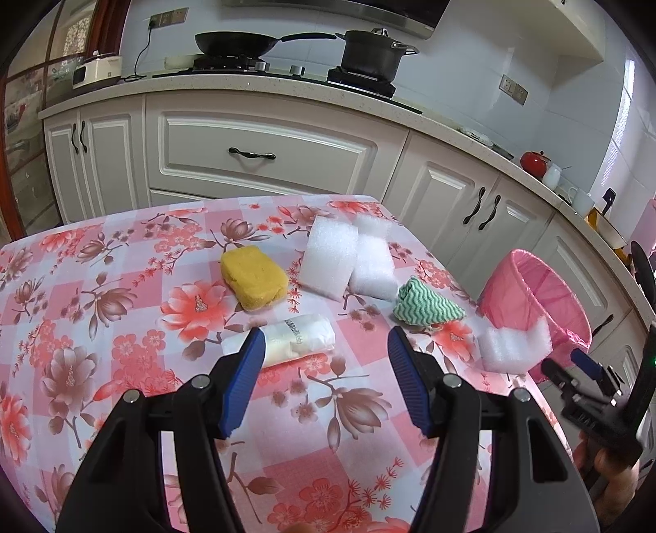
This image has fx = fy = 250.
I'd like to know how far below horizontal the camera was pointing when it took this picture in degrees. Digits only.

40

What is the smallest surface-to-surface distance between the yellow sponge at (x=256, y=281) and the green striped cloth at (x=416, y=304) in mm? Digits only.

113

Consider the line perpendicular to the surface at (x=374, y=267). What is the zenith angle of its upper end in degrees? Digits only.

17

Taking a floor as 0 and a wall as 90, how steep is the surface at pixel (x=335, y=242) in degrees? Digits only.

9

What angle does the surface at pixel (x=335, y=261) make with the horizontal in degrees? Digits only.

63

